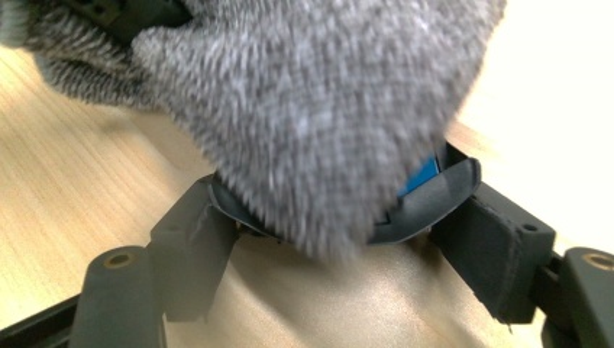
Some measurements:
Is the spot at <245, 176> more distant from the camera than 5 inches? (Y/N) N
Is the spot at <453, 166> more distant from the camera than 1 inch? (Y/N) Y
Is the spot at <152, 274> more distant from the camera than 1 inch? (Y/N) Y
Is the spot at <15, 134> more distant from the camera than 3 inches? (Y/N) Y
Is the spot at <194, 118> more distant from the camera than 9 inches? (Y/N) N
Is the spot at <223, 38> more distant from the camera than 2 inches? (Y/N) Y
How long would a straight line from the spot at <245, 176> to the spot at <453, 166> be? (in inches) About 2.0 inches
